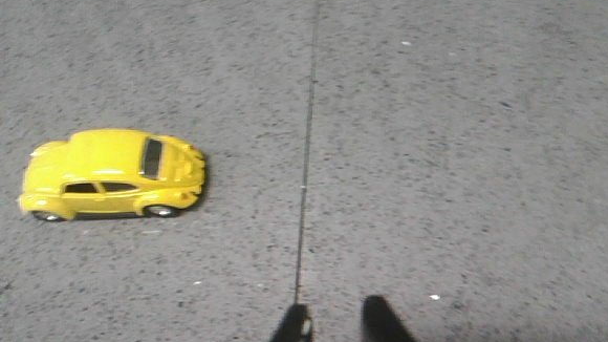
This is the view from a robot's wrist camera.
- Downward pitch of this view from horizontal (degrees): 57°
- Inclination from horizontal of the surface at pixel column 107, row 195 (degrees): 72°
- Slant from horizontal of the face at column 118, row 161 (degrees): 9°
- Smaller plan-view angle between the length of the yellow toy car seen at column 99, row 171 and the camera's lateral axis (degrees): 3°
